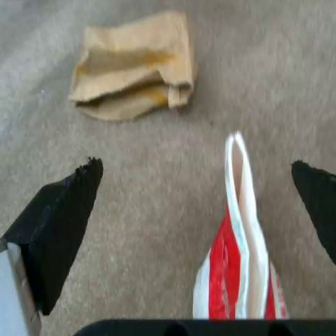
Q1. Is the distance from the camera to the spot at pixel (63,26) greater than the distance to the tan paper bag at (135,67)?
A1. Yes.

Q2. Is the distance from the camera to the spot at pixel (135,173) greater than the distance to the spot at pixel (297,269)?
A2. Yes.

Q3. Is the distance from the camera to the spot at pixel (135,19) greater than the distance to the spot at pixel (259,185)?
A3. Yes.

Q4. Is the distance from the camera to the spot at pixel (310,107) greater than the distance to the spot at pixel (64,188)?
A4. Yes.

Q5. How far is the tan paper bag at (135,67) away from the spot at pixel (64,188)? A rough figure will do. Don't use digits.
A5. Two hundred nineteen millimetres.

